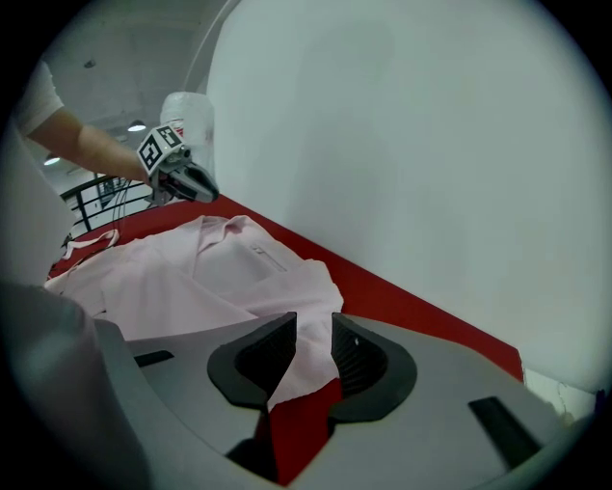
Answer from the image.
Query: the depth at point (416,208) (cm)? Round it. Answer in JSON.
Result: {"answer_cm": 18}
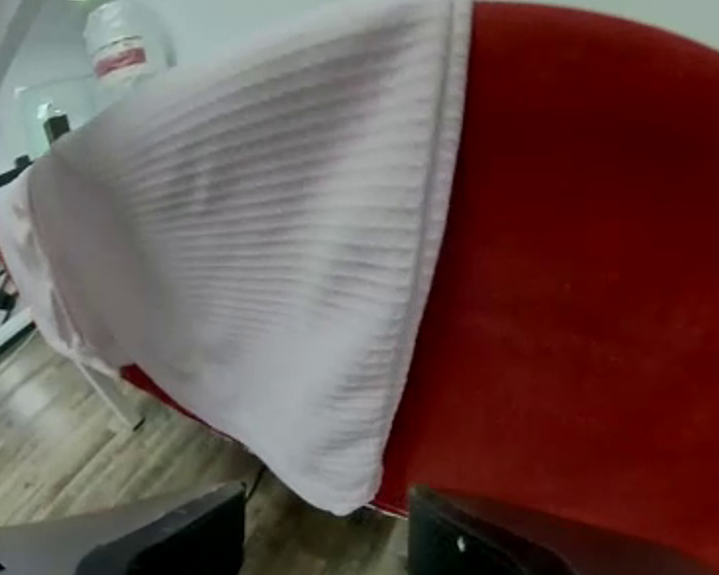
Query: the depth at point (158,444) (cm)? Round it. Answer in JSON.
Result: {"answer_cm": 72}
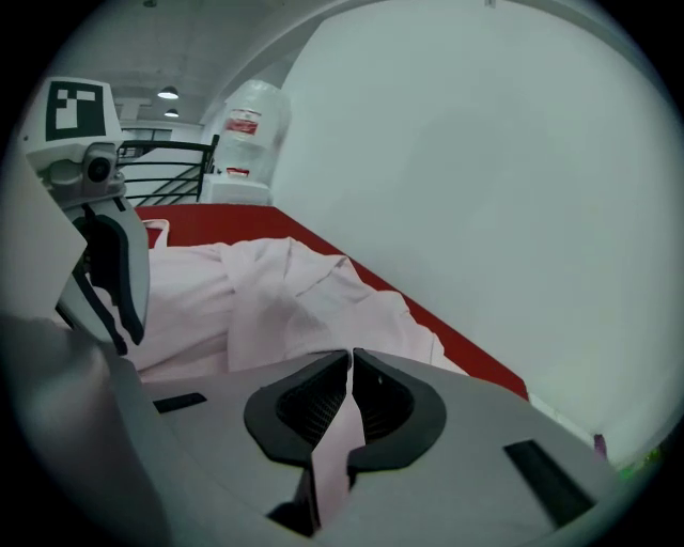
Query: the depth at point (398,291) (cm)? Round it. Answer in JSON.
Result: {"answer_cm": 45}
